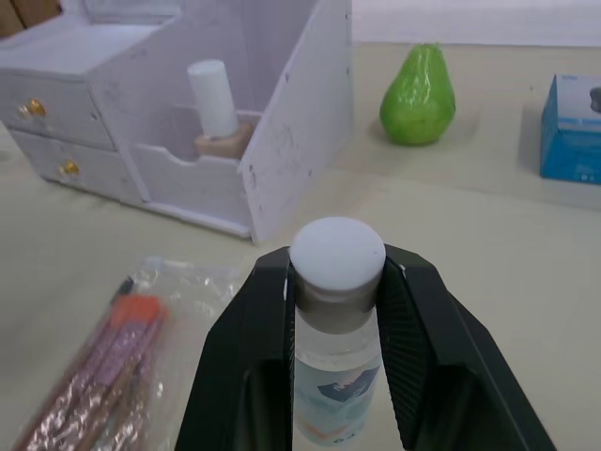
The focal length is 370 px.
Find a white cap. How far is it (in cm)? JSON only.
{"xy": [208, 74], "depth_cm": 22.7}
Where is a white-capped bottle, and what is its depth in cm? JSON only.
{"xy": [336, 254], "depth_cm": 8.6}
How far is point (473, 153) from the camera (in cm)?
33.3
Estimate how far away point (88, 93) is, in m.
0.255
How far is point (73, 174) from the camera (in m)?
0.332
